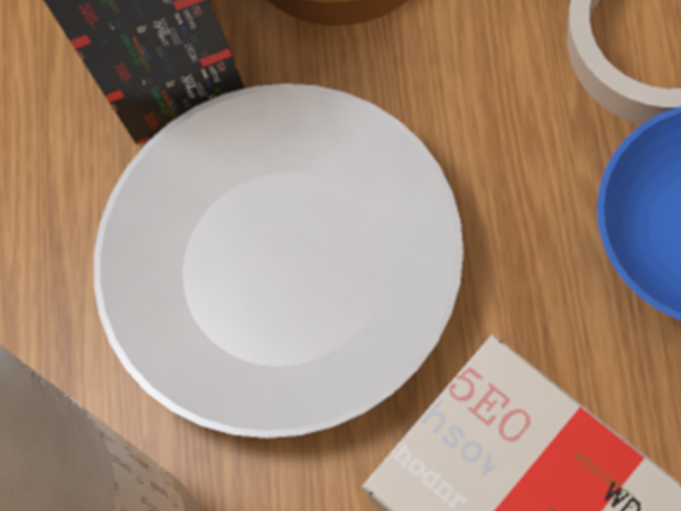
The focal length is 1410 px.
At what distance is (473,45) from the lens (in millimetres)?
677

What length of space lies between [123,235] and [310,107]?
0.104 meters

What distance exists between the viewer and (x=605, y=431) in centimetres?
40.1

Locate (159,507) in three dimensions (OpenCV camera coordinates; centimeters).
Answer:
(-6.8, 9.4, 53.0)

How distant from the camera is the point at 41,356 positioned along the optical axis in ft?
2.138

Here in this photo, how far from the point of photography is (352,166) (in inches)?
25.77

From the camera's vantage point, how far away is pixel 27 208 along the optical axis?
0.676m

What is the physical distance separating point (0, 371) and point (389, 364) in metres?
0.246

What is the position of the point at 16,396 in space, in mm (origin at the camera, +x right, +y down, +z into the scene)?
(-90, 39, 395)

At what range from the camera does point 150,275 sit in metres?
0.646

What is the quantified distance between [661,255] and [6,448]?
34.2 cm

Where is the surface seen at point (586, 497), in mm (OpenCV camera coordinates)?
(69, 68, 396)

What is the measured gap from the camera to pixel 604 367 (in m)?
0.620

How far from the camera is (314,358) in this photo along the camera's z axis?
63.2 cm

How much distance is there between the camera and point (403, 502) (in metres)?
0.401
